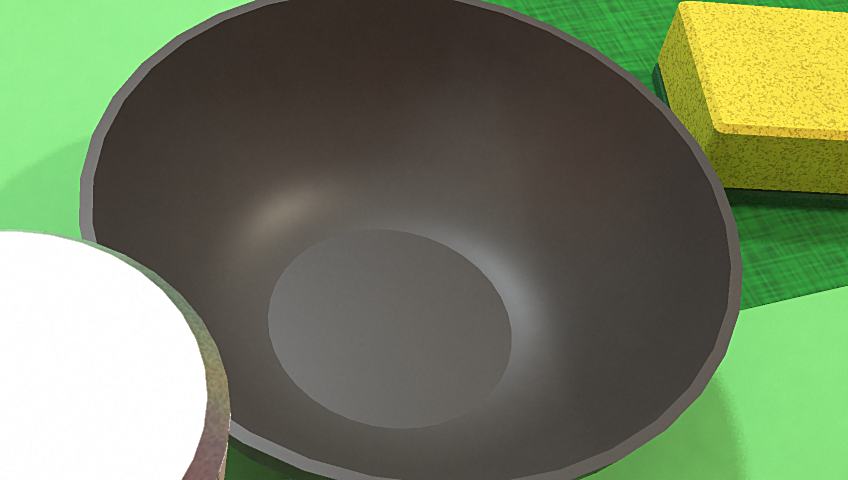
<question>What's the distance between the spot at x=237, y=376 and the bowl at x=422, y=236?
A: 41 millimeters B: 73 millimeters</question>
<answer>B</answer>
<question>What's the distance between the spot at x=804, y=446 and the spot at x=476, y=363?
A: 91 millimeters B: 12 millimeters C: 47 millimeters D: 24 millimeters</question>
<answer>A</answer>
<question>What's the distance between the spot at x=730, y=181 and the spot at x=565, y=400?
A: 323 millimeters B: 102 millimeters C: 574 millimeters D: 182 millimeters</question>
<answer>B</answer>
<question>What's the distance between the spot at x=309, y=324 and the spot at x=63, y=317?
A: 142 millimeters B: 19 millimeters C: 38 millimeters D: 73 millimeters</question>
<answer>A</answer>
